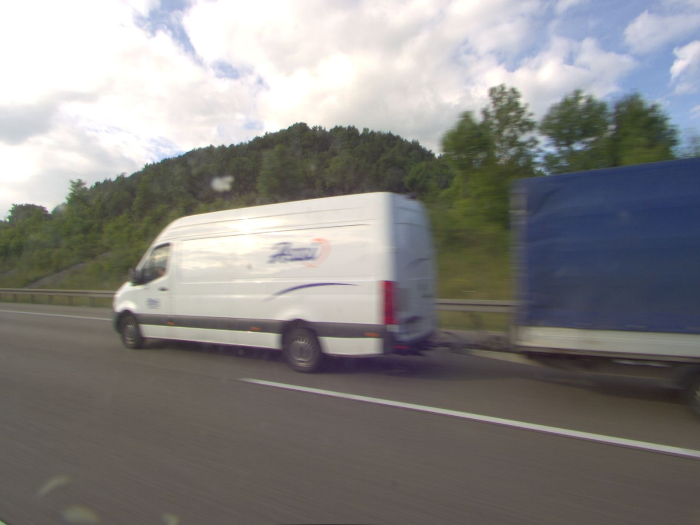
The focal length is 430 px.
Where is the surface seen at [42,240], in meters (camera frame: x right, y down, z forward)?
(-31.86, -2.17, 42.73)

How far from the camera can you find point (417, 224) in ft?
18.8

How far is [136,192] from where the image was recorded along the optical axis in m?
43.0

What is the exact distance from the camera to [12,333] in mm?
10424

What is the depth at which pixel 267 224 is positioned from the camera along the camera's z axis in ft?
22.8

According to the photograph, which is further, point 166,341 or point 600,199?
point 166,341

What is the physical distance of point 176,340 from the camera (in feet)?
25.8

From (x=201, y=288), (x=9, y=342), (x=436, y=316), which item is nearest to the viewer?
(x=436, y=316)

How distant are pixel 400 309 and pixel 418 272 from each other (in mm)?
510

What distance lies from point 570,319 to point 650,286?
1.07m

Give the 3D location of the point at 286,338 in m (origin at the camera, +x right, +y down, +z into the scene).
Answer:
(-0.99, 1.13, 6.55)

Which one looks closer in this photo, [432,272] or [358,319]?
[432,272]

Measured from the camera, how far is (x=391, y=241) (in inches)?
230

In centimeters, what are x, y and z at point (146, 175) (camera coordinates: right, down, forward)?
(-2135, -874, 4394)

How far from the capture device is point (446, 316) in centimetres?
548

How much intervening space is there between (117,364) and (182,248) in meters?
2.26

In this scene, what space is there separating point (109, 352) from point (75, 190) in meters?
51.9

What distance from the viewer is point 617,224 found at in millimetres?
4569

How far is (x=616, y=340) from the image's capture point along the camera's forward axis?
461 cm

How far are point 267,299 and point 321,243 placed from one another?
1.28 meters

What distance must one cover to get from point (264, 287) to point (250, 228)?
103 centimetres

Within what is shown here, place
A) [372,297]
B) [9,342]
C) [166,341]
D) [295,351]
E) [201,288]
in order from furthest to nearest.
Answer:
1. [9,342]
2. [166,341]
3. [201,288]
4. [295,351]
5. [372,297]

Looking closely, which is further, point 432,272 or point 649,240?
point 432,272
